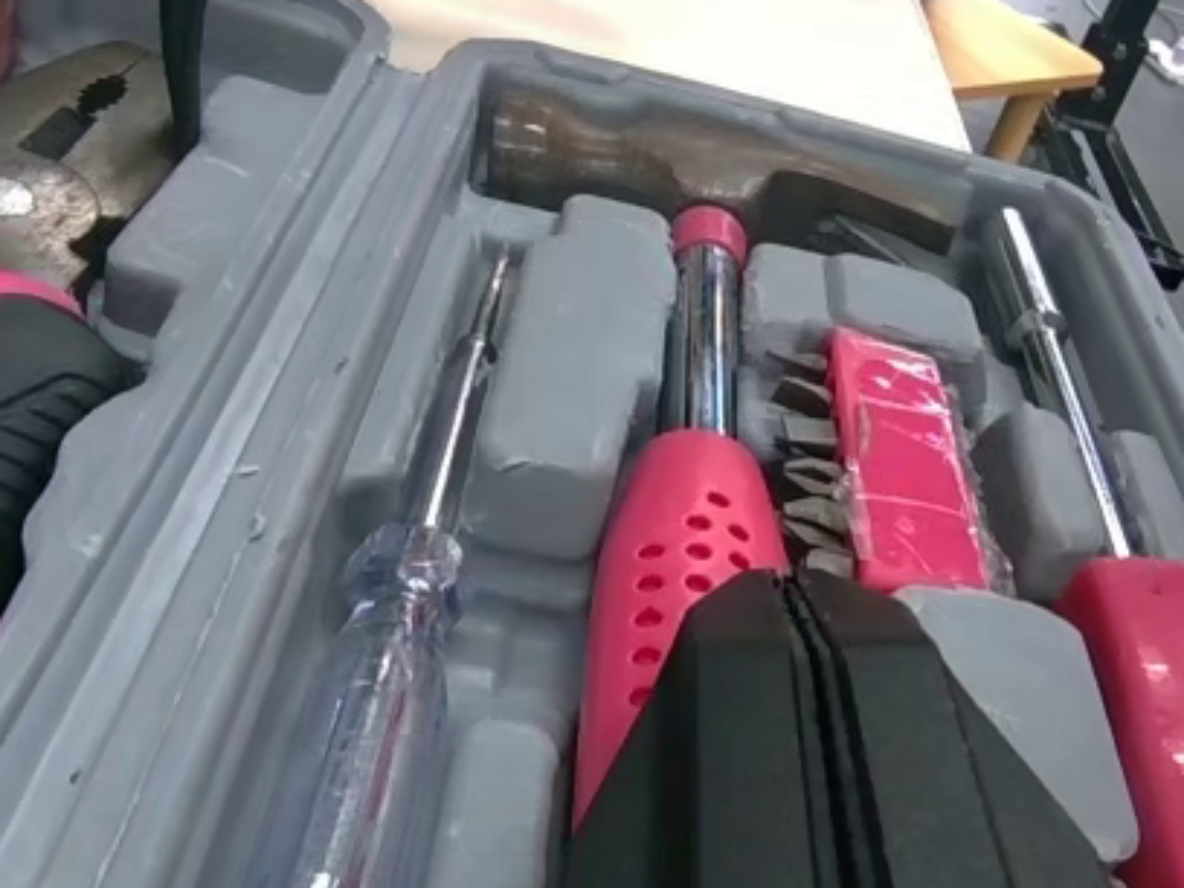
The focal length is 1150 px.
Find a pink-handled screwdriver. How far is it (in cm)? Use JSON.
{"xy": [695, 518], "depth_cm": 12.5}
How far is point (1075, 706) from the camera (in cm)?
12.1
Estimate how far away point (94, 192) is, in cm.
14.0
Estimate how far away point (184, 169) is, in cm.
14.6
